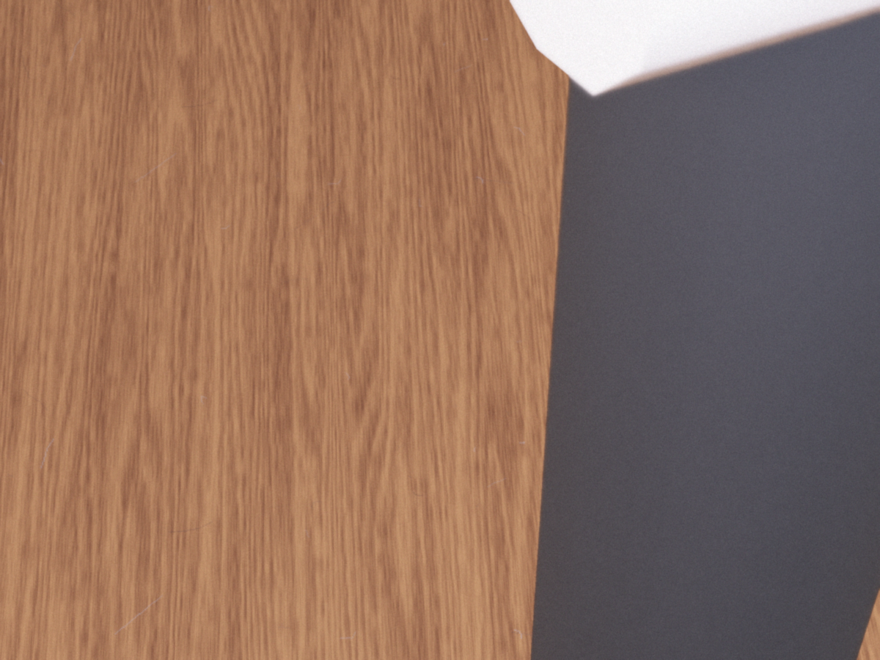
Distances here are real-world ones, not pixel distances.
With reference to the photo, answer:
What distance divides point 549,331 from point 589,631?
0.60 meters

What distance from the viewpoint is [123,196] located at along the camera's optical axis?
1079mm

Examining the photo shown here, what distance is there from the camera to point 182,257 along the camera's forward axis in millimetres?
1054

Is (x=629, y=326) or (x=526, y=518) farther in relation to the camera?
(x=526, y=518)

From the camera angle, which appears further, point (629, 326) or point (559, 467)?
point (559, 467)

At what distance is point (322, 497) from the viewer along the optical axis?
3.172 ft

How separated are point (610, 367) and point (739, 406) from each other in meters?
0.02

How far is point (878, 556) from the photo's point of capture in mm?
400

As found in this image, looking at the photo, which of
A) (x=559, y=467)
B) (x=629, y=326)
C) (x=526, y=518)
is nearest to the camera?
(x=629, y=326)

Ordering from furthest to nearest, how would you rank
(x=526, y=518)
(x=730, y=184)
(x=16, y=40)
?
1. (x=16, y=40)
2. (x=526, y=518)
3. (x=730, y=184)

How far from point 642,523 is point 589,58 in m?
0.13

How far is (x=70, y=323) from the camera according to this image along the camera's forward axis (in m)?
1.03

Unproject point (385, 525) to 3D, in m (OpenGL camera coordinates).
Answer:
(-0.023, -0.082, -0.957)

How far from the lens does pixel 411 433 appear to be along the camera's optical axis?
0.99 meters

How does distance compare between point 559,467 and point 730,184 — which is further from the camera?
point 559,467

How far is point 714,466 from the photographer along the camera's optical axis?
35.7 cm

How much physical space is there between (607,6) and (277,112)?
0.87m

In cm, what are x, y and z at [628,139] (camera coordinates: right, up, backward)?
(2.5, 2.6, -30.9)

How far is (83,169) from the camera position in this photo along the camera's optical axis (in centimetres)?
109.1

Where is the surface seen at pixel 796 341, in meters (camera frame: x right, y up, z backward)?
(0.051, -0.002, -0.326)

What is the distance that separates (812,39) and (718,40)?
0.104 ft

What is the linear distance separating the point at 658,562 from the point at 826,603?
3.4cm

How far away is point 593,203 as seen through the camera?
0.33m
